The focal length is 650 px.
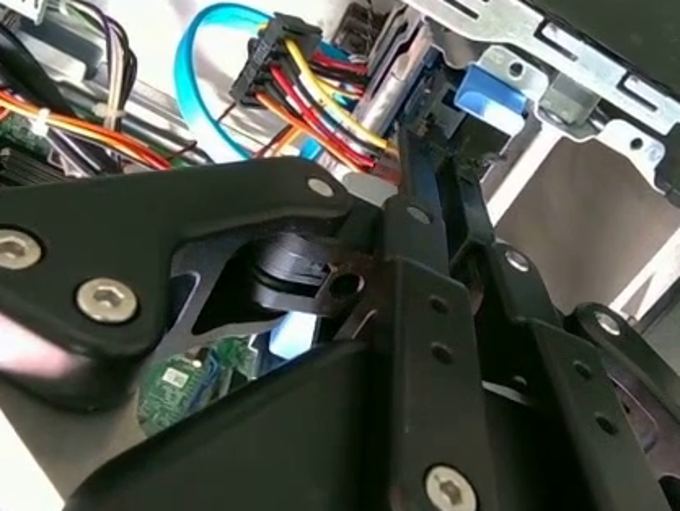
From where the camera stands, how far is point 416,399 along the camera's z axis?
0.074 metres

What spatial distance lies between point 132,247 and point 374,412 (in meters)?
0.036

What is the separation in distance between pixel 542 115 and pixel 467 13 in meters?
0.035

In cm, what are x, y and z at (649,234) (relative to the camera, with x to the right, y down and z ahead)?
(8.3, -0.6, 16.8)

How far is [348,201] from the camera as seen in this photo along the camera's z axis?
0.374 feet

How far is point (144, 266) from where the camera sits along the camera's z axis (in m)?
0.080

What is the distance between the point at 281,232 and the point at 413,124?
7.1 centimetres

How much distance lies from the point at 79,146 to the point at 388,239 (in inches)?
6.98

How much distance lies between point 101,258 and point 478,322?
0.066 m

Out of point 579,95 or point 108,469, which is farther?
point 579,95

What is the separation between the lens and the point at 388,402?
0.075 metres

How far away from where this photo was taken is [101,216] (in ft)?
0.275

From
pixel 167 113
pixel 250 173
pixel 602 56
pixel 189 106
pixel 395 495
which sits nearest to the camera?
pixel 395 495

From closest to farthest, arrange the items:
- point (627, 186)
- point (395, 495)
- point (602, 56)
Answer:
point (395, 495)
point (602, 56)
point (627, 186)

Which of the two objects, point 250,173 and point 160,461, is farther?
point 250,173

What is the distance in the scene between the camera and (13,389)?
71 millimetres

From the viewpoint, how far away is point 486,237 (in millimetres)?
129

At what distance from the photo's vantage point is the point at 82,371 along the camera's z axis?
69mm

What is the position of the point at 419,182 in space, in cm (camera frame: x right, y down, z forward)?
(1.8, -1.6, 14.1)

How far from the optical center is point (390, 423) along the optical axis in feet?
0.234

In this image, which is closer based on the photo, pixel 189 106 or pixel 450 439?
pixel 450 439

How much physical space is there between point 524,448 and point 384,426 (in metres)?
0.023

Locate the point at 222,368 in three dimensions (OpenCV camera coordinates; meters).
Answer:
(-0.065, 0.063, 0.370)
